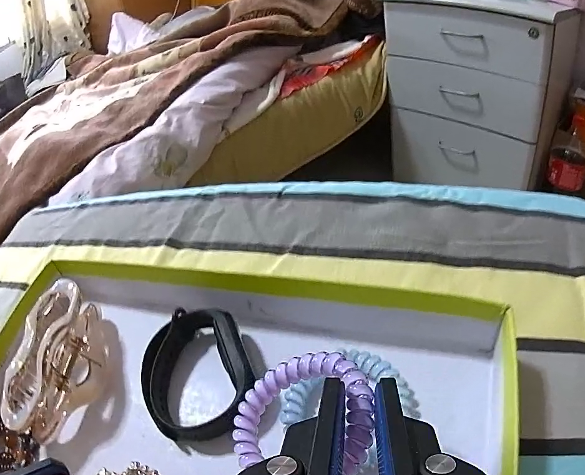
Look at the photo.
[INFO] the point at [517, 11] depth from viewpoint (cm): 55.0
[INFO] the point at [430, 135] depth from viewpoint (cm): 88.5
[INFO] the point at [258, 92] depth from viewpoint (cm): 76.2
[INFO] the point at [481, 29] depth from viewpoint (cm): 63.0
